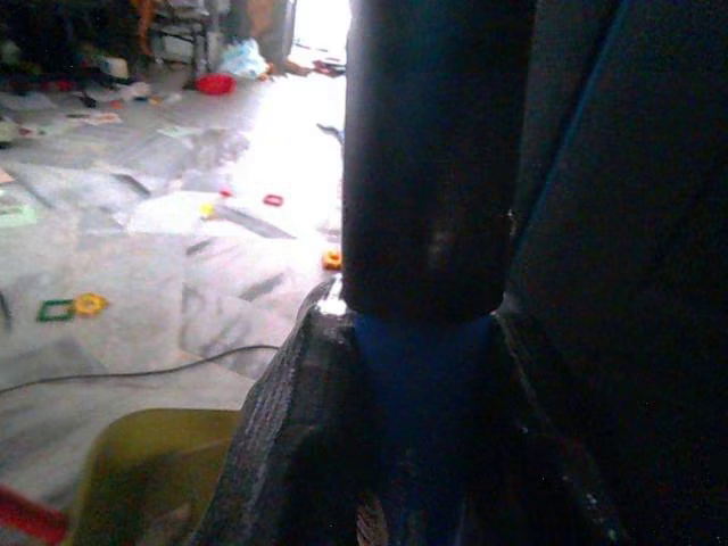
Question: Quick one: depth of pixel (407, 74) in inches?
Answer: 2.2 inches

Question: How far is pixel (559, 132) from where the picture was taken in inches?
Answer: 17.0 inches

Question: Pixel (349, 147) and pixel (405, 348): distance in inches?
Answer: 1.2 inches

Question: What's the length of the vector from pixel (559, 132) to pixel (429, 270) in inches?
Answer: 16.9 inches

Question: hey which is further back, pixel (205, 296) or pixel (429, 270)
Answer: pixel (205, 296)

Question: Given 1 inch, is pixel (405, 348) nearer the camera than that?
Answer: nope

Question: What distance is pixel (349, 147) from the camera at in inches?
Answer: 2.5 inches

